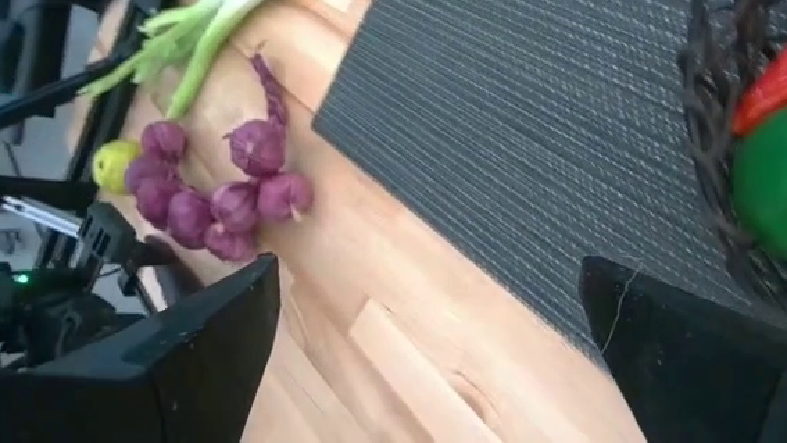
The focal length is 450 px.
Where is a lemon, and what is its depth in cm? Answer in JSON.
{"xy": [115, 153], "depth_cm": 54.1}
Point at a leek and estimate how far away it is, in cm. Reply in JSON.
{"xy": [186, 32], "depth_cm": 51.5}
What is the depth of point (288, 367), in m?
0.427
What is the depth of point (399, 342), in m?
0.358
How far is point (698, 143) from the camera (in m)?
0.171
